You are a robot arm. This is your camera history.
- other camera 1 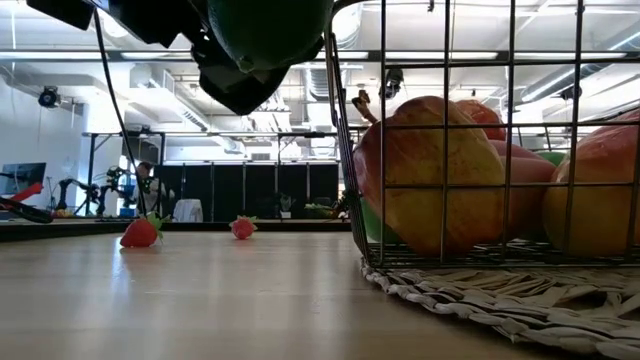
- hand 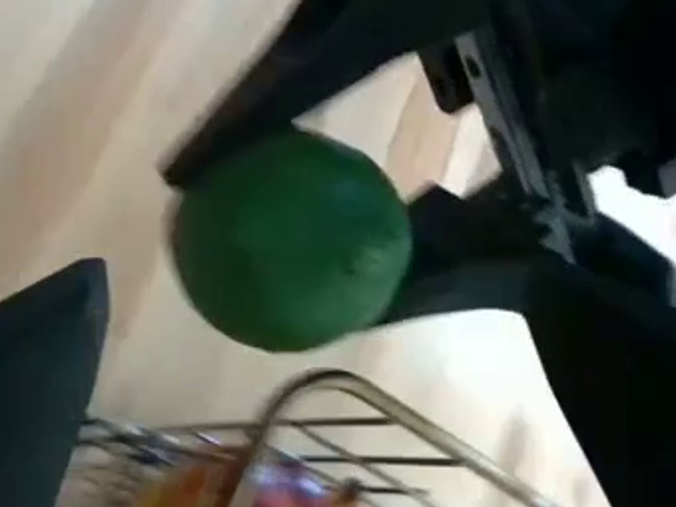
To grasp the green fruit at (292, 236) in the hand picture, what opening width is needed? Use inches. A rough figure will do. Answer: ~2 in
